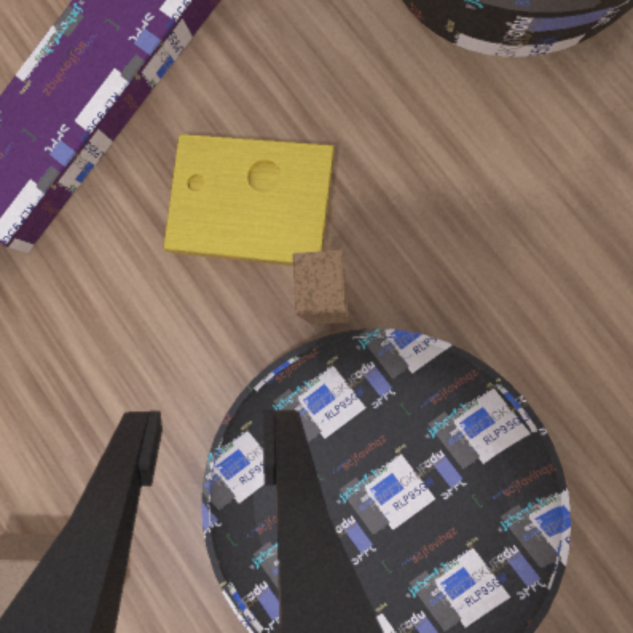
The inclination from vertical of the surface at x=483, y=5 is 8 degrees.
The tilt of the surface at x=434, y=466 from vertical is 90 degrees.
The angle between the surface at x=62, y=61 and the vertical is 90 degrees.
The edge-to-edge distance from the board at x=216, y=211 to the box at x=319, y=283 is 0.2 in.
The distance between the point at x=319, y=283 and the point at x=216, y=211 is 3.8 in.
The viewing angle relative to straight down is 5 degrees.
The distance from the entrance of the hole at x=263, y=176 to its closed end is 0.2 in.
